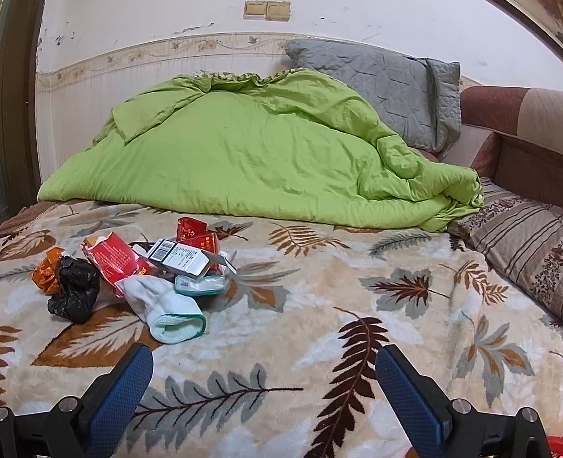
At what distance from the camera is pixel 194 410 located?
0.182 metres

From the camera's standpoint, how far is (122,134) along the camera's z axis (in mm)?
684

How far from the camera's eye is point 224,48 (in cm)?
89.2

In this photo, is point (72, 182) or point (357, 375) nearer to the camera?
point (357, 375)

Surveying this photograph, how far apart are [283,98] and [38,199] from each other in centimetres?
87.7

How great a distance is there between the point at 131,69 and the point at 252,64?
497 millimetres

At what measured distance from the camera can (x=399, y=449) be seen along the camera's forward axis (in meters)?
0.158

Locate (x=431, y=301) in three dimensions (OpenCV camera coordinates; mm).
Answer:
(229, 103, 368)

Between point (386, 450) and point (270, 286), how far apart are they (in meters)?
0.259

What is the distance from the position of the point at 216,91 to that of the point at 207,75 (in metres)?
0.069

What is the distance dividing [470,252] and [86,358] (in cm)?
70.6

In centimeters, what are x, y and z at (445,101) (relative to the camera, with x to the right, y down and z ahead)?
(58.3, -47.3, 79.0)

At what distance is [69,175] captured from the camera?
2.050 ft

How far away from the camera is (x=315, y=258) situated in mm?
436

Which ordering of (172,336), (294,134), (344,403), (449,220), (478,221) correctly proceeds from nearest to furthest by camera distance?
(344,403) → (172,336) → (478,221) → (449,220) → (294,134)

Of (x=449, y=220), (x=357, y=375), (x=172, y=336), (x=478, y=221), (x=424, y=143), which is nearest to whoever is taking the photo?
(x=357, y=375)

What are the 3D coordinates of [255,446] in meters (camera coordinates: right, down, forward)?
(-0.017, 0.162, 0.162)

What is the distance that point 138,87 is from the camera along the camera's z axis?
0.920m

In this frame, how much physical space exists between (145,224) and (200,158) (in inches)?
9.13

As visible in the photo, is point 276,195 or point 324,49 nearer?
point 276,195

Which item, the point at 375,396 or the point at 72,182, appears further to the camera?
the point at 72,182

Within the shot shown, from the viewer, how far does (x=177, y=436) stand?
6.27 inches

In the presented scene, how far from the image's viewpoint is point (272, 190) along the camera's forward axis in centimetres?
67.0
